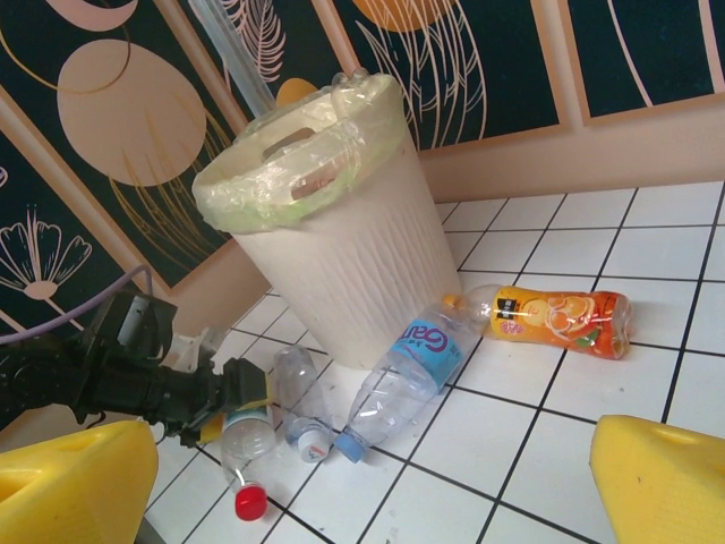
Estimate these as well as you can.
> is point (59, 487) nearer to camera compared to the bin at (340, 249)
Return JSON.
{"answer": true}
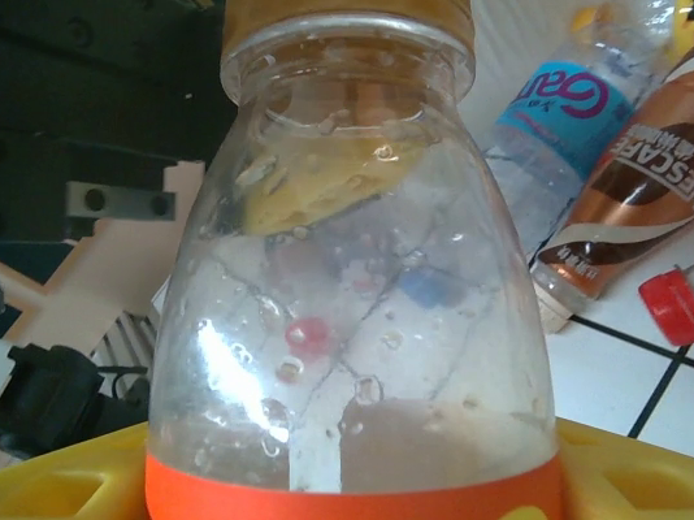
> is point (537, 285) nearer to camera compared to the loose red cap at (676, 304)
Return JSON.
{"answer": false}
